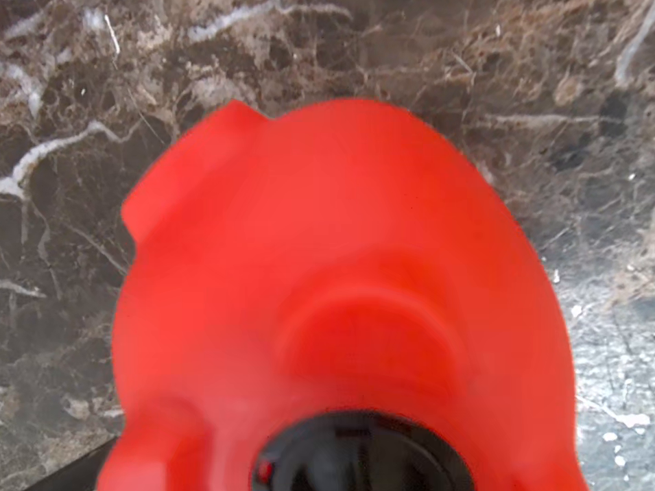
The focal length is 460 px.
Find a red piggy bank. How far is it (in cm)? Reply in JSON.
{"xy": [345, 378], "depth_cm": 8.0}
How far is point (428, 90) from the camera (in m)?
0.154
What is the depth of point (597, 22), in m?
0.138
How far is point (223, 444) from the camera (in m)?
0.085
